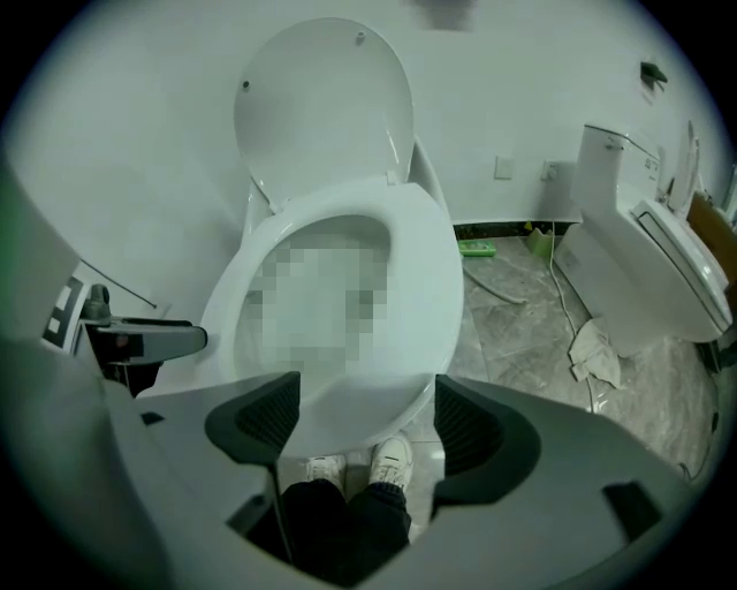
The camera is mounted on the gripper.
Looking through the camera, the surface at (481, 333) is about 51 centimeters away.
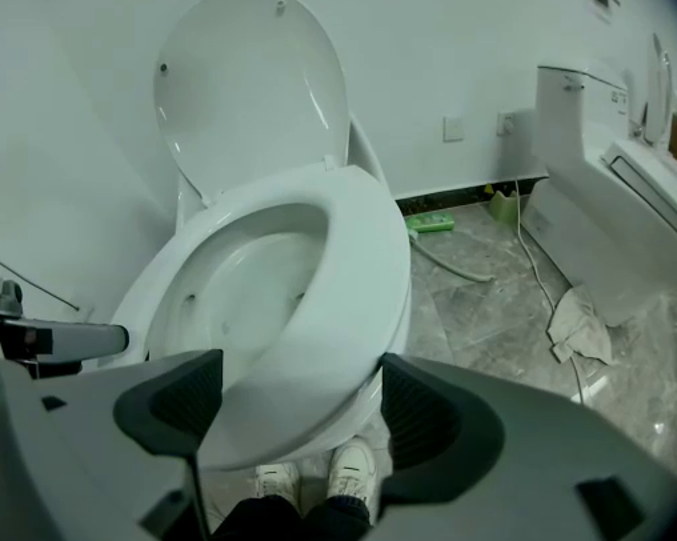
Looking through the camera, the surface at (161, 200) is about 67 centimeters away.
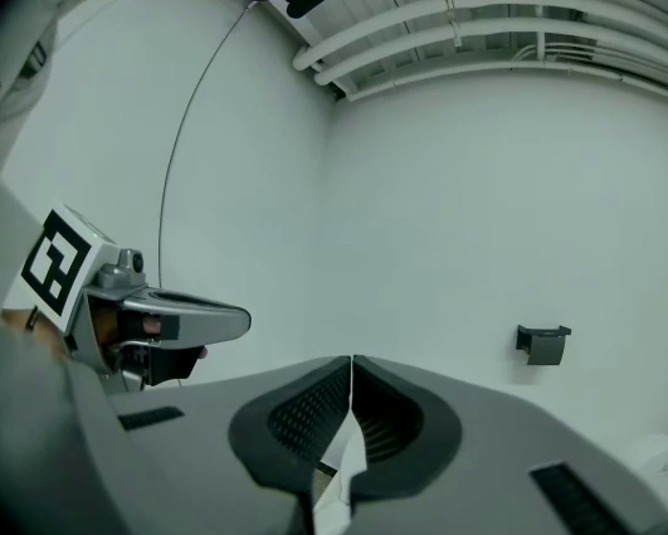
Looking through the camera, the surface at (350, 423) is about 83 centimeters away.
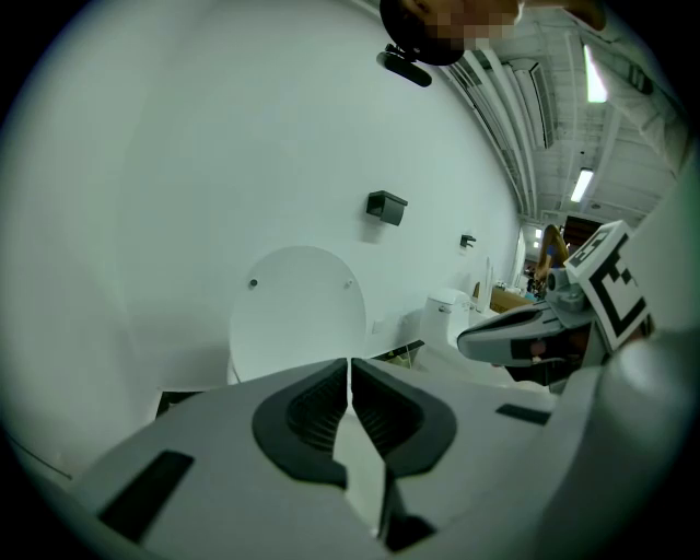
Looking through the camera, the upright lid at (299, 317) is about 40 centimeters away.
